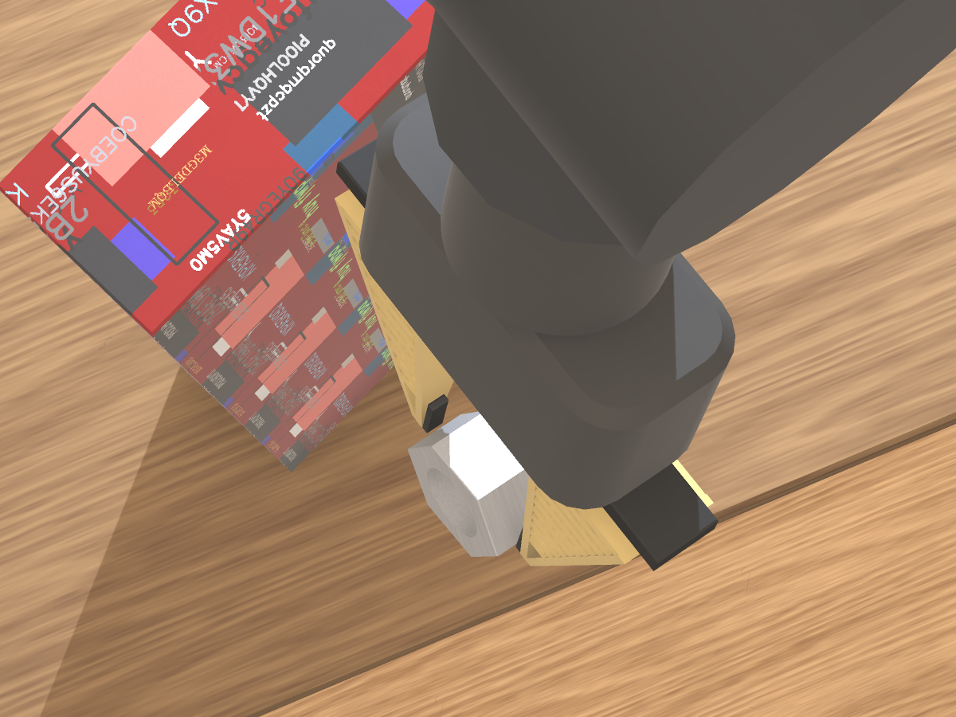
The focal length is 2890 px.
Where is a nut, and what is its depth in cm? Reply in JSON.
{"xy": [472, 484], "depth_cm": 70.4}
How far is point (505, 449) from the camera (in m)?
0.710
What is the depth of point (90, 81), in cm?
109.1
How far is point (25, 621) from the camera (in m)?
1.062
